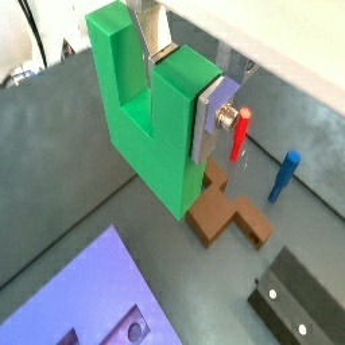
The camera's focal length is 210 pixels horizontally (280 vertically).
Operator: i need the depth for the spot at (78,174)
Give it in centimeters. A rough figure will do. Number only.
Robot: 39
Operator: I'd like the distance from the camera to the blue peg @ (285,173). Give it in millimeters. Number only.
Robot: 368
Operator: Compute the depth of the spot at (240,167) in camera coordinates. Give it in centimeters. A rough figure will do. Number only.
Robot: 47
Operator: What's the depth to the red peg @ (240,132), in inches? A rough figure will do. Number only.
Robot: 17
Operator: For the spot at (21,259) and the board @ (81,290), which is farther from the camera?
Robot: spot at (21,259)
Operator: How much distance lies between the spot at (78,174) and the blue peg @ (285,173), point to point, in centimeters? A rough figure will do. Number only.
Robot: 37
